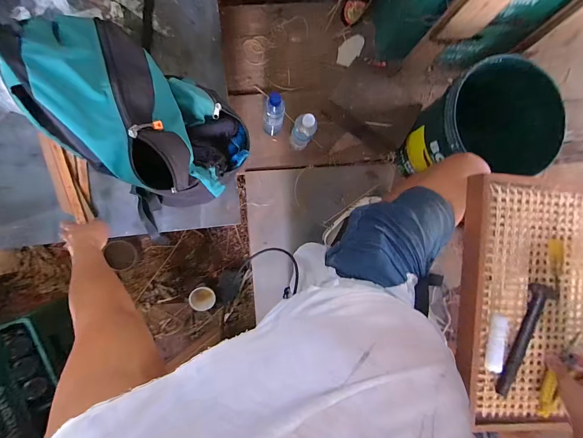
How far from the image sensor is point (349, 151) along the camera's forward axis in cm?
97.0

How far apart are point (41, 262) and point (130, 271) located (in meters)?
0.34

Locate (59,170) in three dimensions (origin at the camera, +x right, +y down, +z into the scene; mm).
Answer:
(-543, -114, 654)

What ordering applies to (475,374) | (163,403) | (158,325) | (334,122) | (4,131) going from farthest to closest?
(158,325) → (334,122) → (4,131) → (475,374) → (163,403)

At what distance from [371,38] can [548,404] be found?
1.08 meters

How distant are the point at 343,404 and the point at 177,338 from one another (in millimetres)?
1104

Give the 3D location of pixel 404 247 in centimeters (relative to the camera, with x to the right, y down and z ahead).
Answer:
(21.0, 5.3, 51.8)

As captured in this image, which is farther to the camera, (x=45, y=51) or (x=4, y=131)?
(x=4, y=131)

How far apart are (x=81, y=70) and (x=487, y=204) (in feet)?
2.34

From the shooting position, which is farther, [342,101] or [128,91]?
[342,101]

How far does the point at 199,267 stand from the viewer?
117.2 cm

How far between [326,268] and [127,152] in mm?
392

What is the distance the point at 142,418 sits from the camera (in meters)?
0.17

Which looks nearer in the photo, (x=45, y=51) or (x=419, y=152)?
(x=45, y=51)

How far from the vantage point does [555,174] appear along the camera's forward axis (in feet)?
3.40

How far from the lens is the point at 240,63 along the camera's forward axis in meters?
0.94

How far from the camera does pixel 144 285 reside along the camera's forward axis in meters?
1.12

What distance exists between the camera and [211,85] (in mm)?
709

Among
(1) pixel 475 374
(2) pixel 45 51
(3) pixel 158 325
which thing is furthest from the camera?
(3) pixel 158 325

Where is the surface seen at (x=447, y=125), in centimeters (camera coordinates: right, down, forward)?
(37.7, -22.6, 67.7)

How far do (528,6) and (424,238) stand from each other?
2.589 feet

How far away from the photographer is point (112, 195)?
0.70 m

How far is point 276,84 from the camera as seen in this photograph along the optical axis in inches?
36.77
